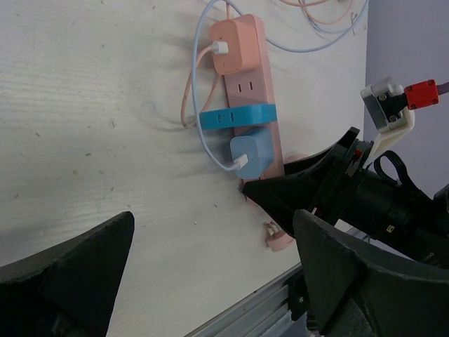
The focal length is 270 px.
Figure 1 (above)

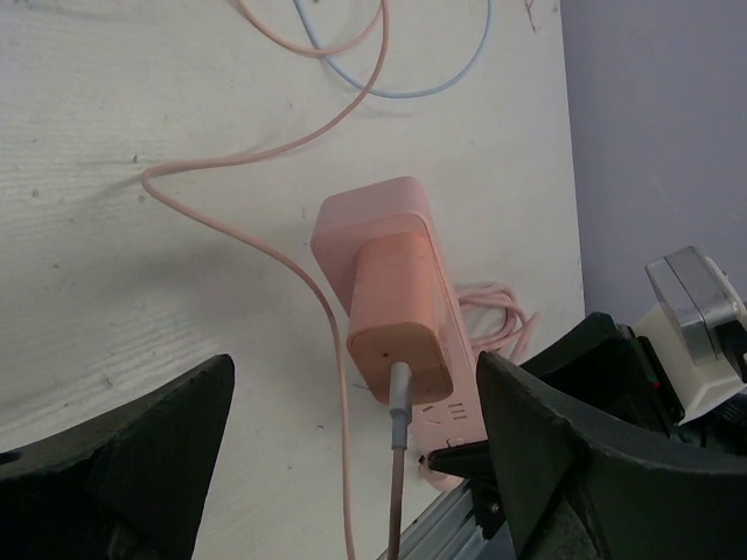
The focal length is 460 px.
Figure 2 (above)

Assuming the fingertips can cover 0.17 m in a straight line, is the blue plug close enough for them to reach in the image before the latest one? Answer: Yep.
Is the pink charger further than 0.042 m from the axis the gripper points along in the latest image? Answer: Nope.
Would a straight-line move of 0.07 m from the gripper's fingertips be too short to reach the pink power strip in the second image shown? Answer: Nope.
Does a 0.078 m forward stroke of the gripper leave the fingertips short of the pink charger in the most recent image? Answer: Nope.
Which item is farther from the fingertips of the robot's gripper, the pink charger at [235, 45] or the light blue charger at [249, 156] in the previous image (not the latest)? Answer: The pink charger.
